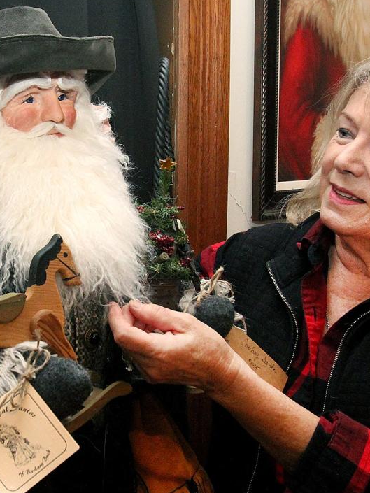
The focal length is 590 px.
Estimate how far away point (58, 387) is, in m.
0.724
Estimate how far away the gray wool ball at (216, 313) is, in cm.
92.7
